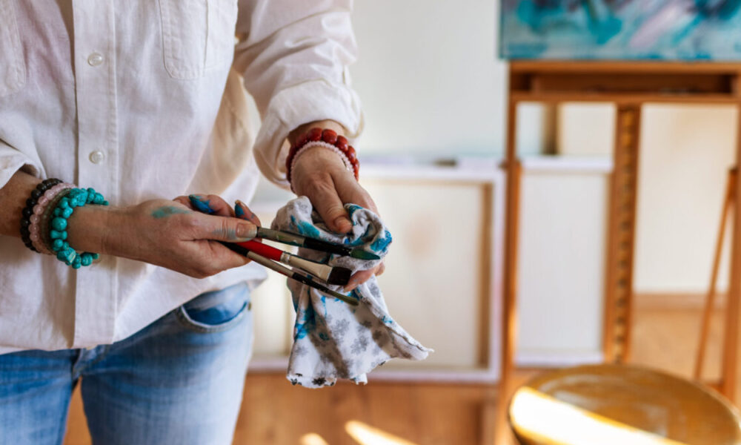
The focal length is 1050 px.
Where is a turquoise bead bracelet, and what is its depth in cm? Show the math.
Location: (62, 225)
Edge pixels: (65, 263), (78, 188)
Span in pixels = sqrt((78 - 65)^2 + (263 - 188)^2) = 76 px
Physical span: about 7.4 cm
Distance = focal length * physical span / span in pixels = 1050 * 7.4 / 76 = 102.2 cm
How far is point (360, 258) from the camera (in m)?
1.017
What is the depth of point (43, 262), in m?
1.109
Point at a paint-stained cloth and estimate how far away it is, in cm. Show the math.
Location: (334, 318)
Edge pixels: (307, 198), (353, 380)
Span in pixels = sqrt((353 - 307)^2 + (380 - 198)^2) = 188 px
Physical span: about 19.5 cm
Distance = focal length * physical span / span in pixels = 1050 * 19.5 / 188 = 108.9 cm
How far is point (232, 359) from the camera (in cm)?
125.2
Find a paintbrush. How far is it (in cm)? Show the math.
Location: (287, 272)
Edge pixels: (219, 241), (357, 305)
Span in pixels = sqrt((357 - 219)^2 + (305 - 241)^2) = 152 px
Physical span: about 14.9 cm
Distance = focal length * physical span / span in pixels = 1050 * 14.9 / 152 = 102.9 cm
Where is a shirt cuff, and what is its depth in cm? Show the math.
Location: (301, 114)
Edge pixels: (255, 156), (349, 87)
Span in pixels = sqrt((349 - 255)^2 + (156 - 87)^2) = 117 px
Physical span: about 13.1 cm
Distance = focal length * physical span / span in pixels = 1050 * 13.1 / 117 = 117.6 cm
